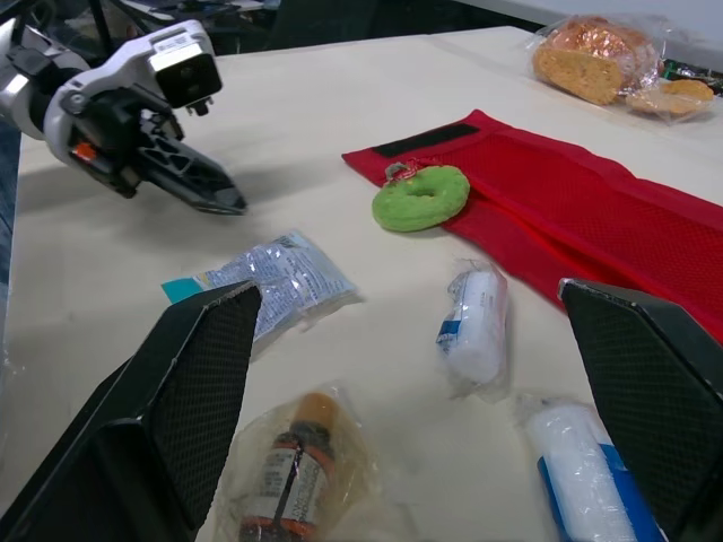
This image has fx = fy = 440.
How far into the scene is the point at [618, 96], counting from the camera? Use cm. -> About 52.0 cm.
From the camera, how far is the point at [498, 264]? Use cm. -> About 30.1 cm.
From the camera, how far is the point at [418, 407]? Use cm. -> About 21.6 cm.
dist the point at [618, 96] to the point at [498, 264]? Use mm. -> About 365 mm.
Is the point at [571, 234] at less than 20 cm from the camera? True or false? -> False.
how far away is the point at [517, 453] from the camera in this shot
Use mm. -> About 199 mm.
